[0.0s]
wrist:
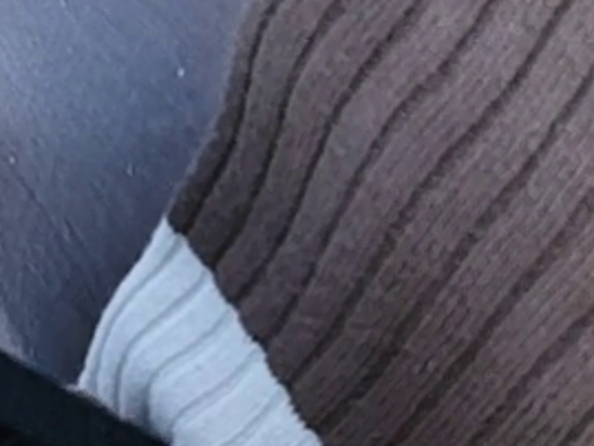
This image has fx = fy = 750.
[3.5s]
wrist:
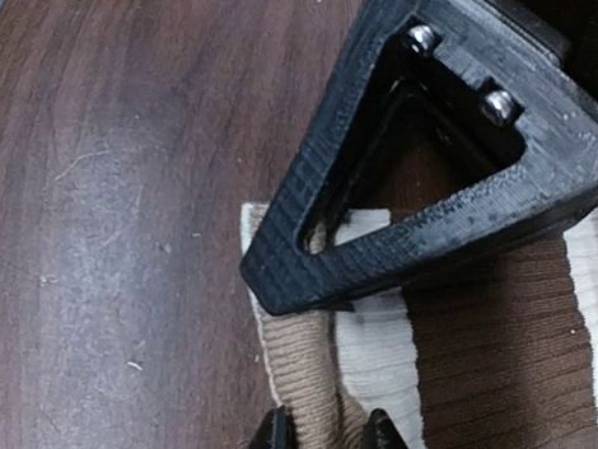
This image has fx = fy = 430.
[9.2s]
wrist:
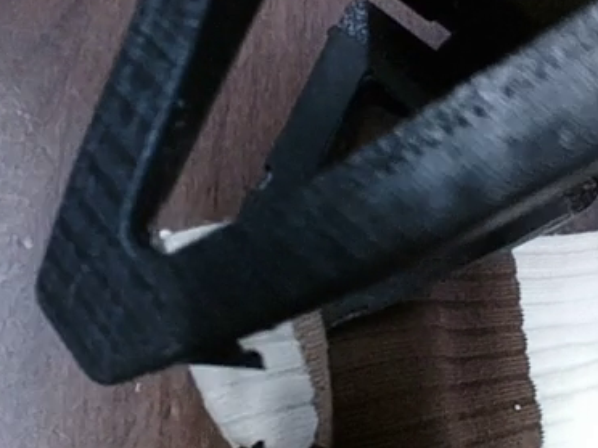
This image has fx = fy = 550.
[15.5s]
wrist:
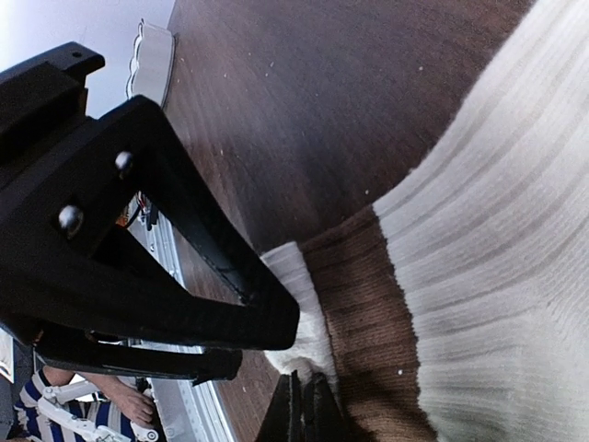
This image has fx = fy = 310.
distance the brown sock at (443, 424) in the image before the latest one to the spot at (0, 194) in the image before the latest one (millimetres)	106
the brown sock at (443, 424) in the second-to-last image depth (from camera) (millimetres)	111
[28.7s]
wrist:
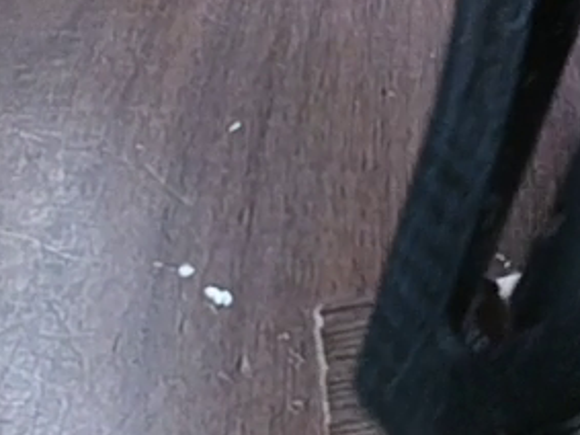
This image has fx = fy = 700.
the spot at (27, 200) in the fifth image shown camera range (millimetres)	122
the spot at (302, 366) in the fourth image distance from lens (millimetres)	94
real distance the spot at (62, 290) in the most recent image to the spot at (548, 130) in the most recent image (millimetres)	94
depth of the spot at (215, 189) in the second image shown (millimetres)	118
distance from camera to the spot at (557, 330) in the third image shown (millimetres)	131
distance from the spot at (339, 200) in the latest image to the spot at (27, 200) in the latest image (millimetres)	57
